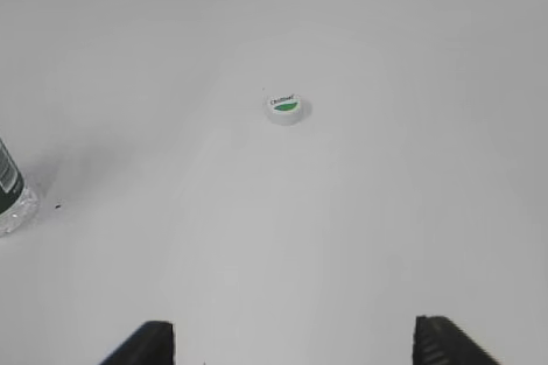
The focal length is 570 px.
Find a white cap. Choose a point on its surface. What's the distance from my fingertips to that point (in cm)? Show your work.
Where the fingertips would meet: at (297, 361), depth ≈ 12.1 cm
White cap: at (282, 110), depth ≈ 47.7 cm
Forward = object depth - fingertip depth = 47.7 - 12.1 = 35.6 cm
Right of the fingertips ≈ -1.5 cm
Down from the fingertips ≈ -13.4 cm
Total distance = √(forward² + right² + down²) = √(35.6² + (-1.5)² + (-13.4)²) = 38.1 cm
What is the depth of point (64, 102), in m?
0.479
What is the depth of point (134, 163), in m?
0.444
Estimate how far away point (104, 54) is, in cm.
51.4
